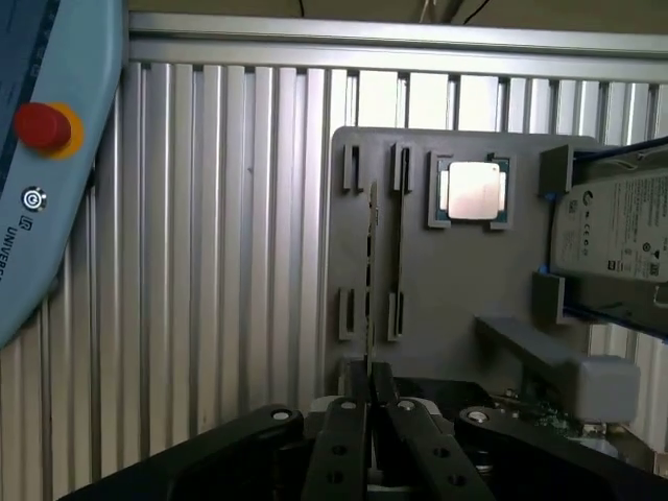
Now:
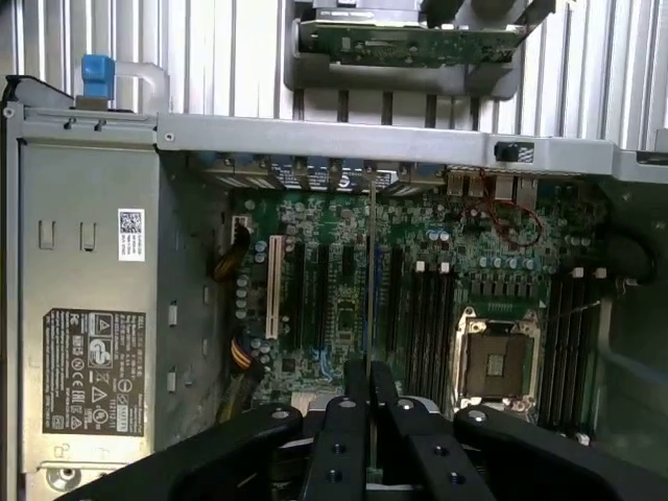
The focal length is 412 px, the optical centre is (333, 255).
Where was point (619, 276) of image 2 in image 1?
out of view
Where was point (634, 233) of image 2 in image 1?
out of view
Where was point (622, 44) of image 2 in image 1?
out of view
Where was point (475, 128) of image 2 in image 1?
hidden
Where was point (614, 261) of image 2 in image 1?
out of view
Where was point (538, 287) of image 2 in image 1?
out of view
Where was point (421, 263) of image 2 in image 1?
out of view
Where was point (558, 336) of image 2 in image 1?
out of view
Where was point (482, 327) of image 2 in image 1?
out of view
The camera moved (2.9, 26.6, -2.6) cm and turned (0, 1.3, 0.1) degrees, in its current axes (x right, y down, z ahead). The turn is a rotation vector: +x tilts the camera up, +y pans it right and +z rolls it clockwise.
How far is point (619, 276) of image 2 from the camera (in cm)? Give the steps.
Same point in image 1: out of view, so can't triangulate
Estimated depth ~ 34.3 cm
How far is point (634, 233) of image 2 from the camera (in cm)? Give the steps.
Same point in image 1: out of view, so can't triangulate
Estimated depth ~ 32.7 cm
